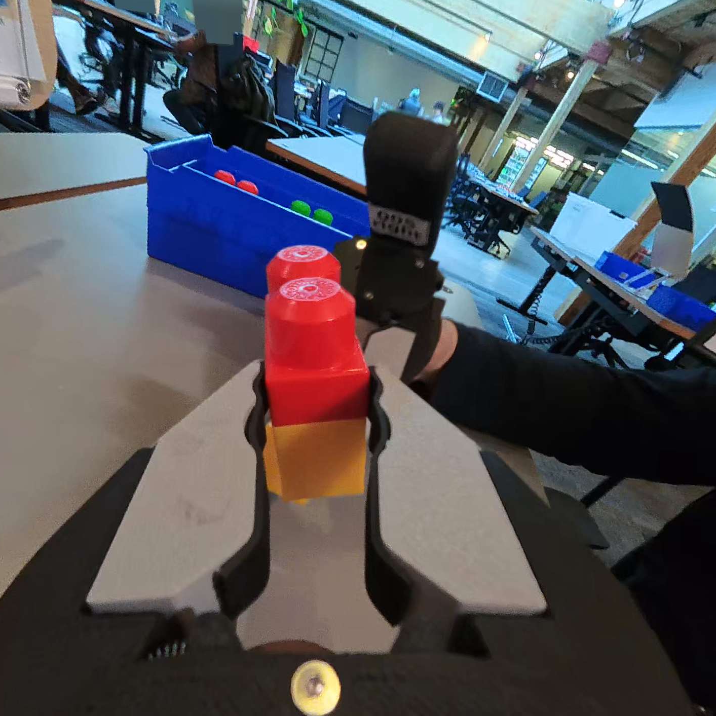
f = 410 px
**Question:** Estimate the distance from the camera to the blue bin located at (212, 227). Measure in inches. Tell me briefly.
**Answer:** Roughly 16.4 inches.

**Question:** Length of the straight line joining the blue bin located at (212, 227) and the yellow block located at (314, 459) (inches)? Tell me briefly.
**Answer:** Around 13.9 inches.

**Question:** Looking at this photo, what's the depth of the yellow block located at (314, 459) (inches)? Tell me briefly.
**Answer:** Estimated at 5.2 inches.

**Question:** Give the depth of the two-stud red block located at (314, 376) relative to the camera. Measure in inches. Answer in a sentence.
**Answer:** I'd estimate 4.6 inches.

